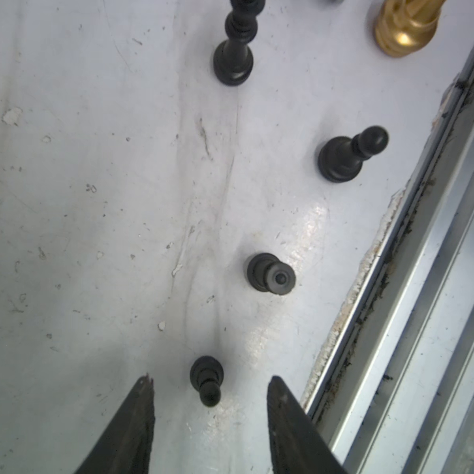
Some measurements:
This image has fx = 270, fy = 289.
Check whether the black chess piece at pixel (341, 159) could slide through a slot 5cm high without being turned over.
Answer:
Yes
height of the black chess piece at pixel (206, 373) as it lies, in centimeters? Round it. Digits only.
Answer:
2
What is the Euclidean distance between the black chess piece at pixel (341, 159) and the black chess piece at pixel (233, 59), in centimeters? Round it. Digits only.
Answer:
6
